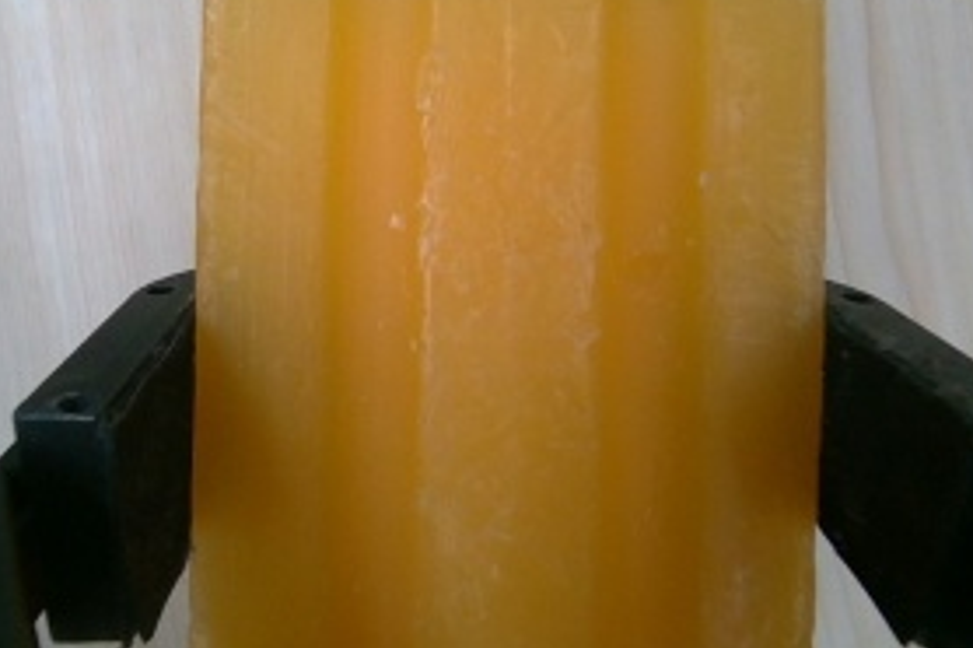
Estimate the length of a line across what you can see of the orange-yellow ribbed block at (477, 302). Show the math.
True size ≈ 6.5 cm
Edges: (197, 298), (820, 307)
Size in the image = √((820 - 197)² + (307 - 298)²) = 623 px
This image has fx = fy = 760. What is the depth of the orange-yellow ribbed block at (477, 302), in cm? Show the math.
Distance from the camera = focal length × true size / size in the image = 760 × 6.5 / 623 = 7.9 cm
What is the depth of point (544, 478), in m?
0.078
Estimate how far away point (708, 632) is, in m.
0.078
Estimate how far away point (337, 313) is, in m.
0.079
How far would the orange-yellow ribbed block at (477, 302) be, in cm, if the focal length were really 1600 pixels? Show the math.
Distance from the camera = focal length × true size / size in the image = 1600 × 6.5 / 623 = 16.7 cm
